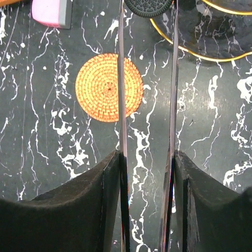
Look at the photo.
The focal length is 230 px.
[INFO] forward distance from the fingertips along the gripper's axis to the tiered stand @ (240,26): 26.8cm
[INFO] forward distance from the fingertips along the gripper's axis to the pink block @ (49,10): 26.6cm
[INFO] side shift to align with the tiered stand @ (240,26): 14.0cm right
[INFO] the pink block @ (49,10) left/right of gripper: left
